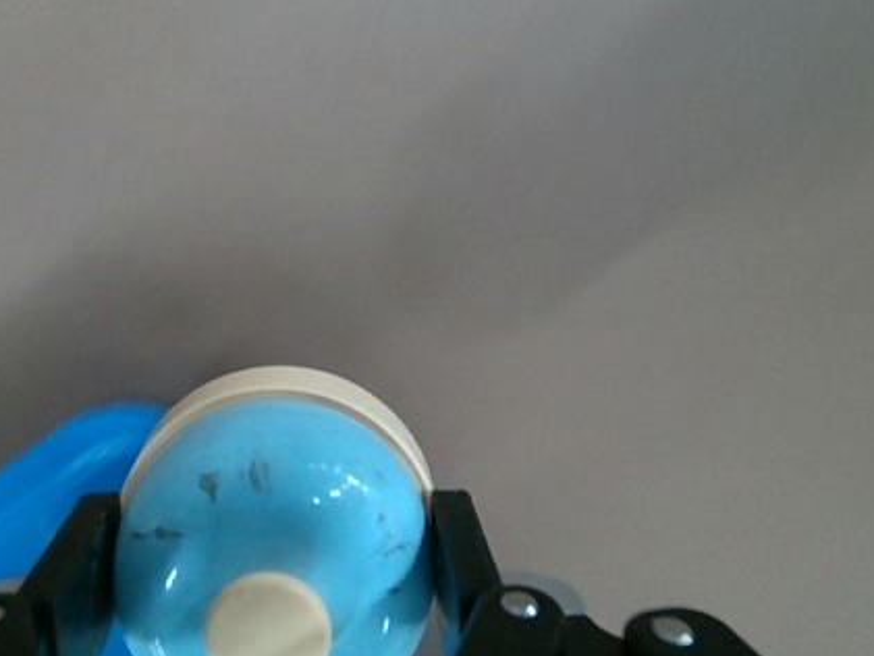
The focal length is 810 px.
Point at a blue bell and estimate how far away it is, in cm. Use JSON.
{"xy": [275, 547], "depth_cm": 12.3}
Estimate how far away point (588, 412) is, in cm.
29.6
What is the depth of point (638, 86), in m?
0.28
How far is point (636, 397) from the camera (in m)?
0.29
